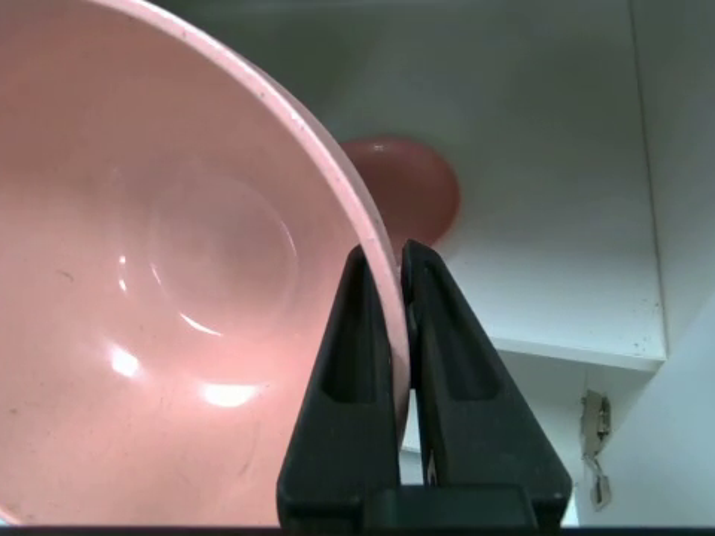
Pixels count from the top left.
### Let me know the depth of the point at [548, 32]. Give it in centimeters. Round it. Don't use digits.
fifty-one centimetres

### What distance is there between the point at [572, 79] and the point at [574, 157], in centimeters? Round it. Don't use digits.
eleven centimetres

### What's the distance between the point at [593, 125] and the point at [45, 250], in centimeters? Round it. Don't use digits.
forty-two centimetres

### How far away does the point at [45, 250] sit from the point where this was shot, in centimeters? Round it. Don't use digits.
sixteen centimetres

